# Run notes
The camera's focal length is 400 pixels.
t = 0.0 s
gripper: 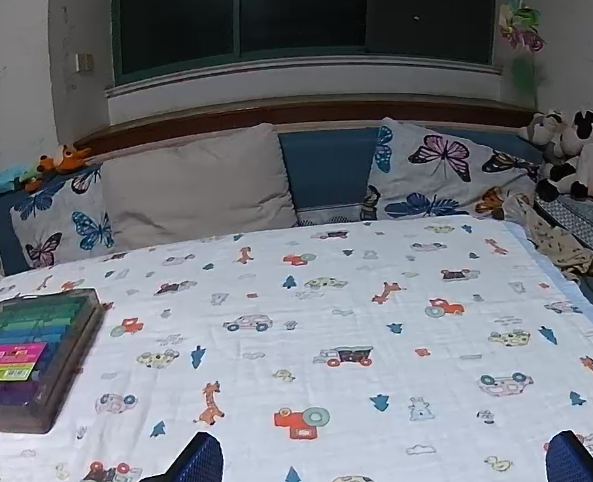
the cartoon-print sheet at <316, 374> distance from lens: 35 centimetres
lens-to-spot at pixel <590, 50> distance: 116 centimetres
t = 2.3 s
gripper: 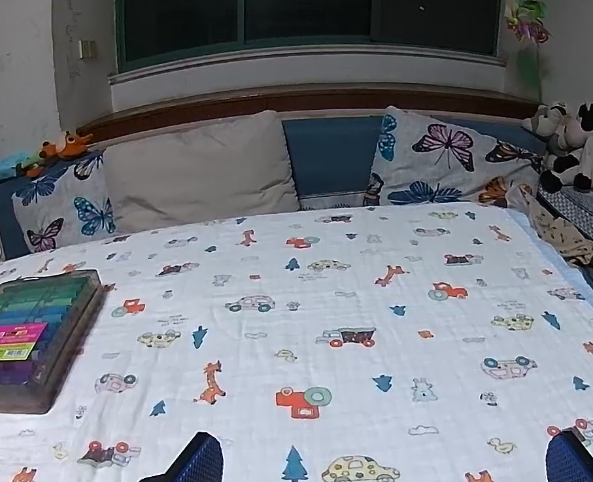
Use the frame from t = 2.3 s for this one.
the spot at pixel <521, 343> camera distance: 33 centimetres
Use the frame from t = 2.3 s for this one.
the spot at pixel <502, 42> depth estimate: 186 centimetres
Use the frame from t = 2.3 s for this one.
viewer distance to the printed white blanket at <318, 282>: 46 centimetres
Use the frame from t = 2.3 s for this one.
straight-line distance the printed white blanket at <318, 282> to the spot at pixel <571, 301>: 30 centimetres
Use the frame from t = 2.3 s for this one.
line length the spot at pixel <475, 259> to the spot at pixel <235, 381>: 34 centimetres
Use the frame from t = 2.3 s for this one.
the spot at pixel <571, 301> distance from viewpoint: 39 centimetres
